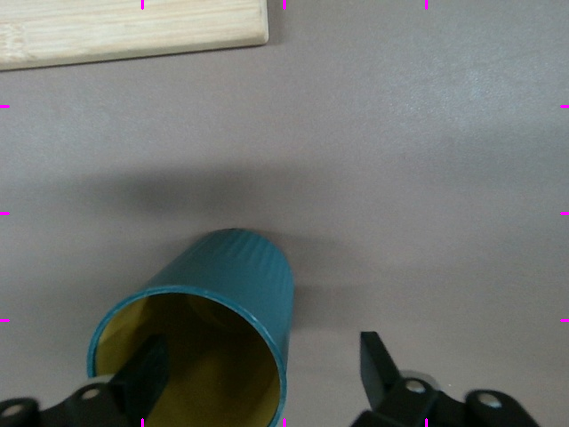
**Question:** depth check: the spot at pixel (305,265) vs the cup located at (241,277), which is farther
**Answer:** the spot at pixel (305,265)

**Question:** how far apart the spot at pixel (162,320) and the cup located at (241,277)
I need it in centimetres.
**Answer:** 7.0 cm

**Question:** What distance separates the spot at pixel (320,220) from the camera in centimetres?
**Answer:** 20.8 cm

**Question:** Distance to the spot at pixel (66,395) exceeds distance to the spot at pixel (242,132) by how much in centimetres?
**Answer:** 4.8 cm

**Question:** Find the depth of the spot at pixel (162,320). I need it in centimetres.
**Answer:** 18.4 cm

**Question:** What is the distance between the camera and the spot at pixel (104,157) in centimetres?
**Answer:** 20.9 cm

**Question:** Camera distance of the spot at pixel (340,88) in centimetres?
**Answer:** 19.2 cm

